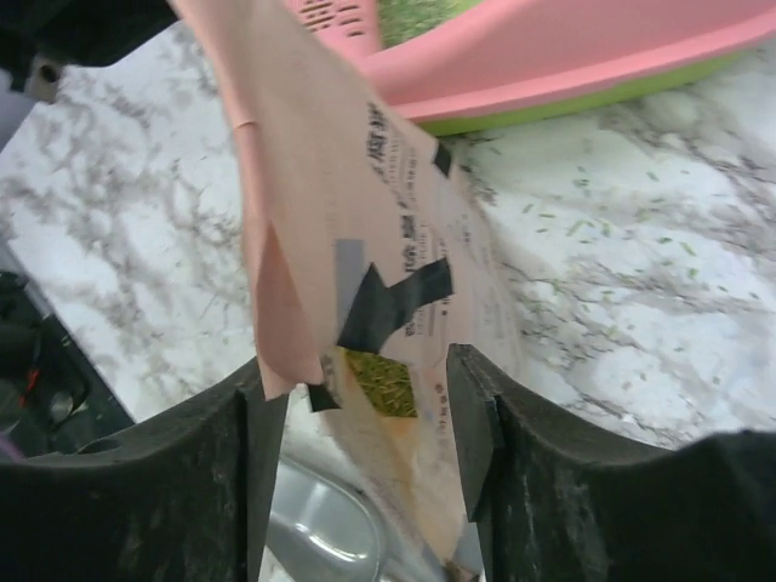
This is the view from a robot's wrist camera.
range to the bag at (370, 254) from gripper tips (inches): 1.5
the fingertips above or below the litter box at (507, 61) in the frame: below
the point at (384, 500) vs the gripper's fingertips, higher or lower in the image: lower
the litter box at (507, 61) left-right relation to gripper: right
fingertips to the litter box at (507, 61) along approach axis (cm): 21.6
